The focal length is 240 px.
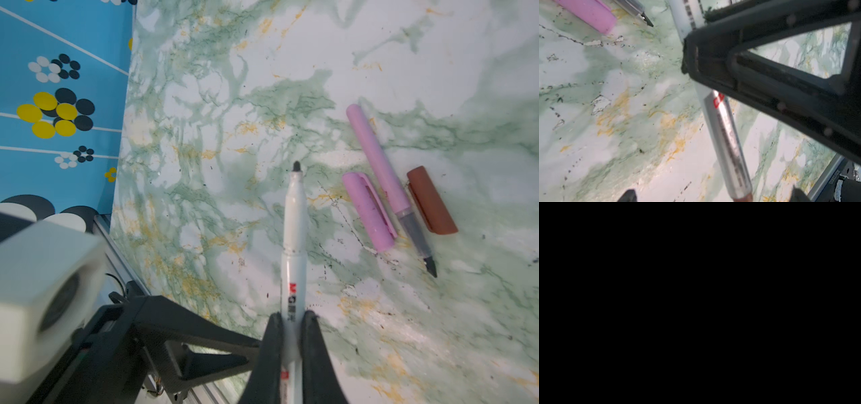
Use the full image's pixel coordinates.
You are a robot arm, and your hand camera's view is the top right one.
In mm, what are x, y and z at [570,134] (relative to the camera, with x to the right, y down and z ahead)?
(-74, 16, 148)

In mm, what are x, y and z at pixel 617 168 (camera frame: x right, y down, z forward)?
(-53, 39, 169)

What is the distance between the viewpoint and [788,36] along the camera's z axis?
0.210 ft

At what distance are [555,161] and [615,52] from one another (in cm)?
6.8

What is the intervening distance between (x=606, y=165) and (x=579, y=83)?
0.170 feet

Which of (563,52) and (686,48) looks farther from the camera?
(563,52)

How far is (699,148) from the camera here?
0.715 ft

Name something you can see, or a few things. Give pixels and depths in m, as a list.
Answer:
- brown butt (742, 201): 0.110 m

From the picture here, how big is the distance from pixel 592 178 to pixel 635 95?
0.054 m

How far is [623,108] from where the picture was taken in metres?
0.168

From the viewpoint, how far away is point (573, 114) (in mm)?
148

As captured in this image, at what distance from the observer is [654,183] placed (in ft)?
0.619

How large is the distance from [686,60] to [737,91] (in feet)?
0.061

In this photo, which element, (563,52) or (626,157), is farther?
(626,157)

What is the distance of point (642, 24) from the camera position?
0.174 m

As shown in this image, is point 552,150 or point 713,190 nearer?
point 552,150

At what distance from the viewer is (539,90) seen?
0.135 m

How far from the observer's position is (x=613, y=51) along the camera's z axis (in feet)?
0.528
